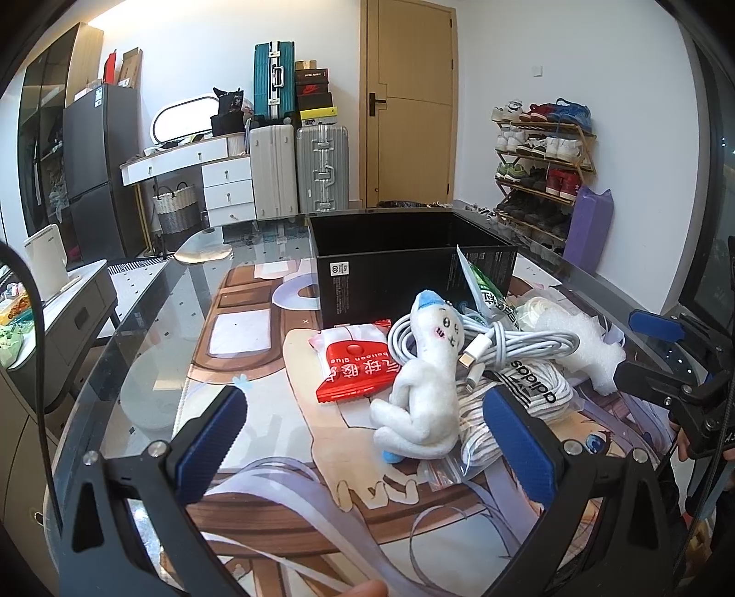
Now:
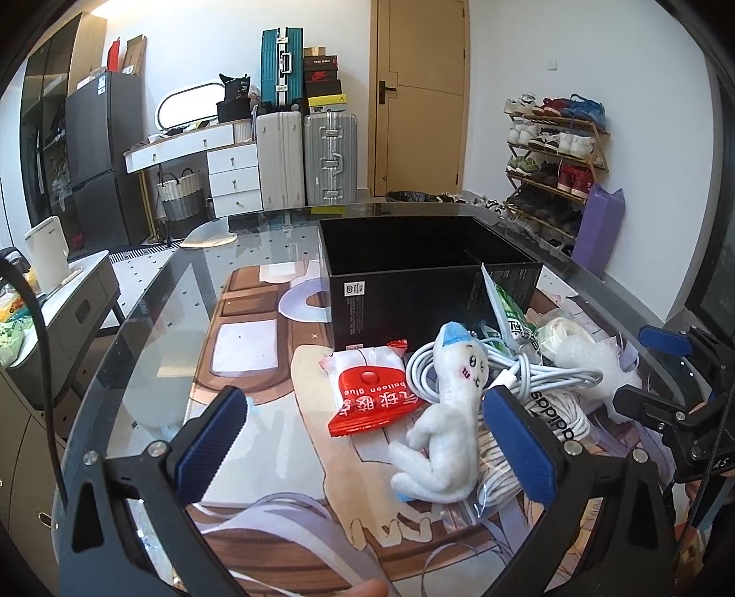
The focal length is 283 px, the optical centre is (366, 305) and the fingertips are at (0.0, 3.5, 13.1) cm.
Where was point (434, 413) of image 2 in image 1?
[411, 367]
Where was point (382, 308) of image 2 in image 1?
[366, 289]
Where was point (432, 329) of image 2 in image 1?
[410, 300]
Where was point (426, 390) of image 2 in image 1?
[406, 355]
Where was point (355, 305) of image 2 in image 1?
[340, 284]
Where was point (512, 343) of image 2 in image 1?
[487, 311]
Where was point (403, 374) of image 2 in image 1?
[385, 345]
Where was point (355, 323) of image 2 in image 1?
[341, 303]
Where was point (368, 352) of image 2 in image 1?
[354, 329]
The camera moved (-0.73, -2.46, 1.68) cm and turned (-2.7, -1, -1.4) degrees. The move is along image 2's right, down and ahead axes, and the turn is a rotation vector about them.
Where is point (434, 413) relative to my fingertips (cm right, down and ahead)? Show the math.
In image 1: (411, 367)
Lens distortion: too large to triangulate
Depth by eye ~ 11.8 cm
Right of the camera ~ 3.1 cm
Down from the camera ~ 4.9 cm
Offset = (right, down, depth) - fingertips = (3.1, 4.9, 11.8) - (0.0, 3.5, 13.1) = (3.1, 1.4, -1.3) cm
If I closed now, would that point be between the fingertips? maybe
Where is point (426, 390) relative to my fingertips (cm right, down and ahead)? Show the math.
In image 1: (406, 355)
Lens distortion: small
Without the rotation = (406, 355) rotated by (2.7, 1, 1.4) degrees = (410, 342)
Disparity in y = 342 - 390 = -48 px
Pixels from centre = 342 - 305 = 37 px
Depth = (focal length * move down - pixels from centre * move ahead) / disparity = (283 * (-2.46) - 37 * 1.68) / (-48) = (-696.18 - 62.16) / (-48) = -758.34 / (-48) = 15.8 cm
Right of the camera ~ 3.5 cm
Down from the camera ~ 5.0 cm
Offset = (right, down, depth) - fingertips = (3.5, 5.0, 15.8) - (0.0, 3.5, 13.1) = (3.5, 1.5, 2.7) cm
If I closed now, would that point be between the fingertips? no
